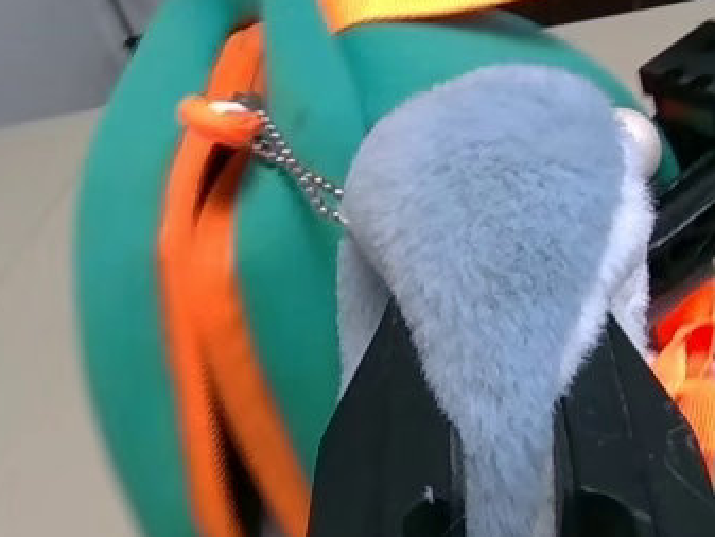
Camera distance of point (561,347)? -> Approximately 0.100 m.
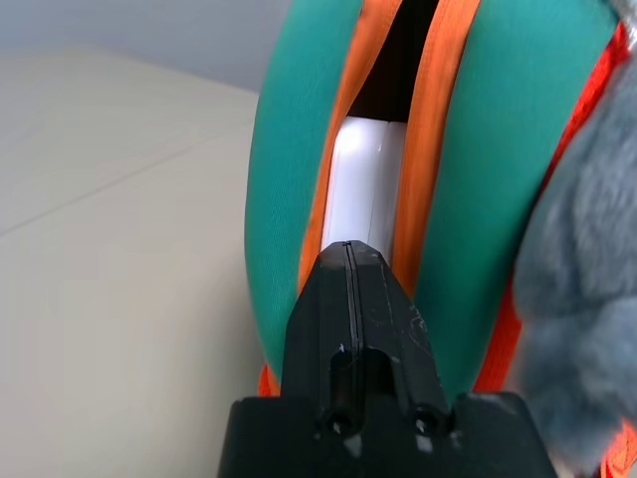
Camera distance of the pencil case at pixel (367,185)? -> Approximately 0.120 m.
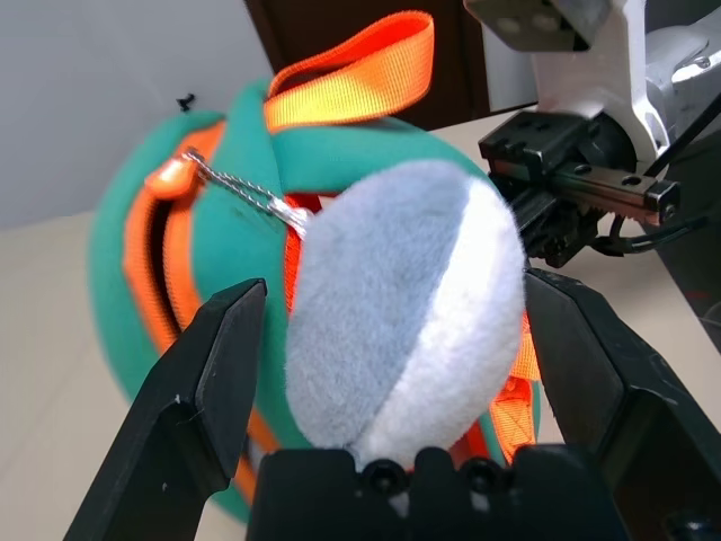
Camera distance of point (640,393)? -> Approximately 0.072 m.
